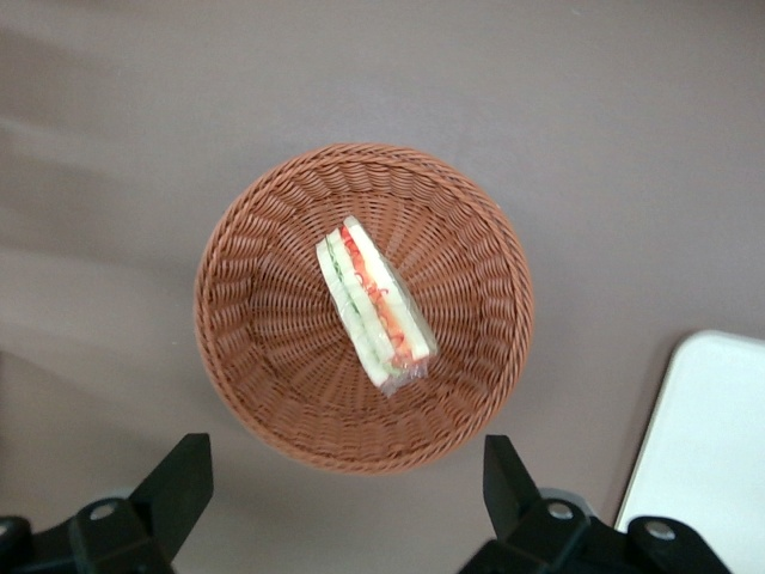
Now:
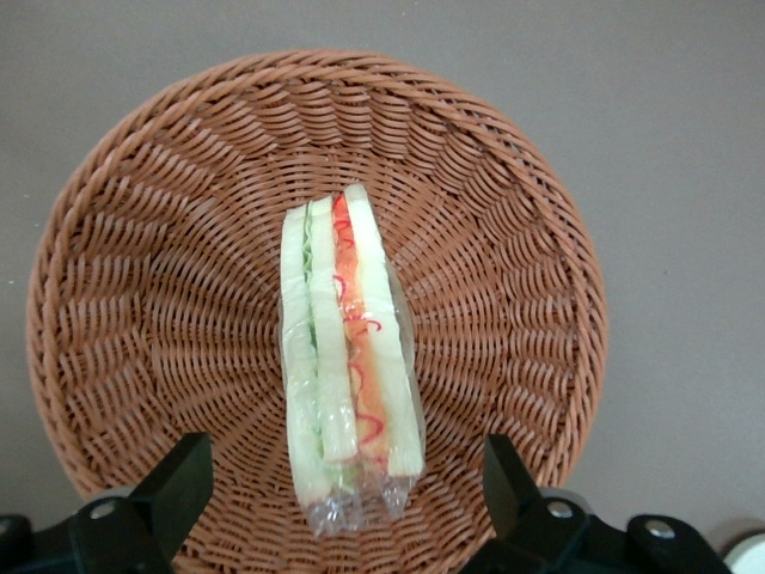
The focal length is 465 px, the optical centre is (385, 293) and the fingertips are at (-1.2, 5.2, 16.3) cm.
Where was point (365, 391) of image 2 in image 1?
[390, 324]
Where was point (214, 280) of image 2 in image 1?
[288, 300]
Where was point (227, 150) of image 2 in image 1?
[270, 223]
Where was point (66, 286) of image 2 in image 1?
[214, 330]
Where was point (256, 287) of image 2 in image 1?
[314, 295]
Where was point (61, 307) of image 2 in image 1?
[216, 343]
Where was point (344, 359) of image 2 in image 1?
[375, 313]
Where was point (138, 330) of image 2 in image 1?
[255, 344]
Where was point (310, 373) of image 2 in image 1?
[360, 326]
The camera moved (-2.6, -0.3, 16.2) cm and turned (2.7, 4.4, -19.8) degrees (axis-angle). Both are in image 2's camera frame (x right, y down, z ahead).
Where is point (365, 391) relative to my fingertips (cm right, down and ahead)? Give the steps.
In image 1: (390, 324)
Lens distortion: small
Without the rotation = (390, 324) rotated by (-2.7, -4.4, 19.8) degrees = (340, 340)
Parallax in y = 340 - 391 = -51 px
Pixels from centre = 340 - 293 = 47 px
Depth = (focal length * move down - pixels from centre * move ahead) / parallax = (465 * (-0.3) - 47 * 16.2) / (-51) = (-139.5 - 761.4) / (-51) = -900.9 / (-51) = 17.7 cm
Right of the camera = (x - centre x) * depth / focal length = (365 - 385) * 17.7 / 465 = -0.8 cm
Down from the camera = (y - centre y) * depth / focal length = (391 - 293) * 17.7 / 465 = 3.7 cm
Offset = (right, down, depth) - fingertips = (-0.8, 3.7, 17.7) - (-1.2, 5.2, 16.3) = (0.4, -1.5, 1.4) cm
Between the fingers? no
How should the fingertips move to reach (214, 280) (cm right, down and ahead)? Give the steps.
In image 1: (288, 300)
Lens distortion: small
Without the rotation = (288, 300) rotated by (-2.7, -4.4, 19.8) degrees = (250, 282)
Parallax in x = 250 - 214 = 36 px
Pixels from centre = 250 - 385 = -135 px
Depth = (focal length * move right - pixels from centre * move ahead) / parallax = (465 * (-2.6) - (-135) * 16.2) / 36 = (-1209 - (-2187)) / 36 = 978 / 36 = 27.2 cm
Right of the camera = (x - centre x) * depth / focal length = (214 - 385) * 27.2 / 465 = -10.0 cm
Down from the camera = (y - centre y) * depth / focal length = (280 - 293) * 27.2 / 465 = -0.8 cm
Offset = (right, down, depth) - fingertips = (-10.0, -0.8, 27.2) - (-1.2, 5.2, 16.3) = (-8.8, -6.0, 10.9) cm
Between the fingers? no
